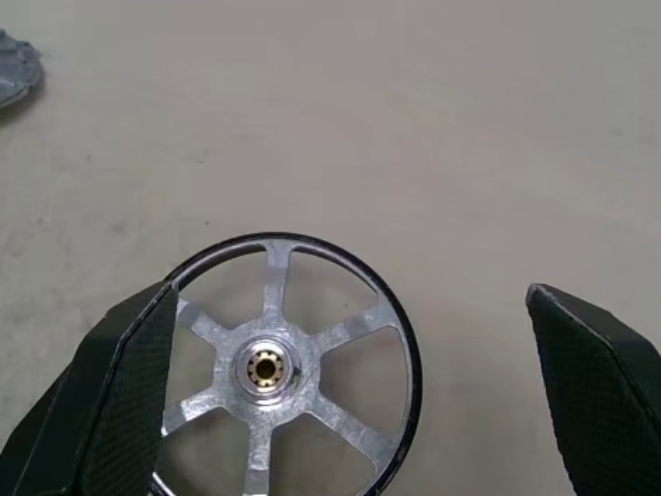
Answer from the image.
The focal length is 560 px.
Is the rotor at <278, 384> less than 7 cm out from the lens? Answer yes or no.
No.

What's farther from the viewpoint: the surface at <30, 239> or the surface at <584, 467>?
The surface at <30, 239>.

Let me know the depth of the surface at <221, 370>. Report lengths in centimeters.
About 13.0 cm.

